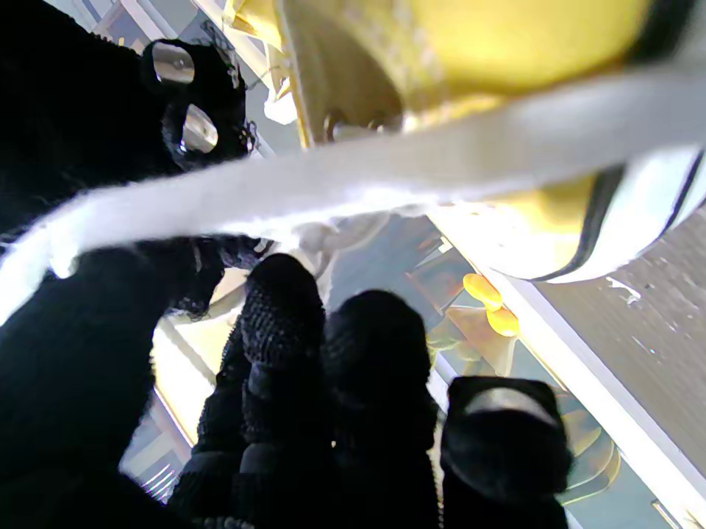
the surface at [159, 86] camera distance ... 13.0 cm
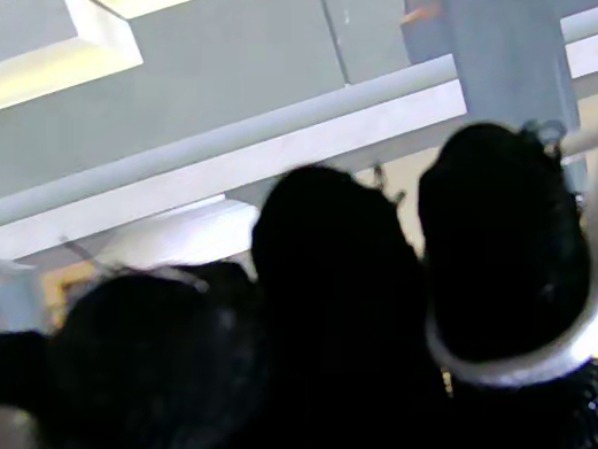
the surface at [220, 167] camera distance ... 46.3 cm
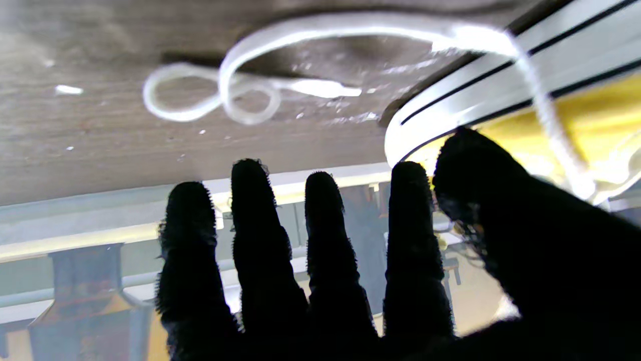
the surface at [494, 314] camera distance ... 51.9 cm
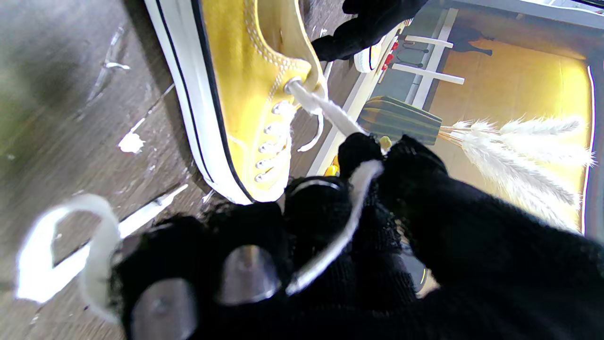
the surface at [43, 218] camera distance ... 11.6 cm
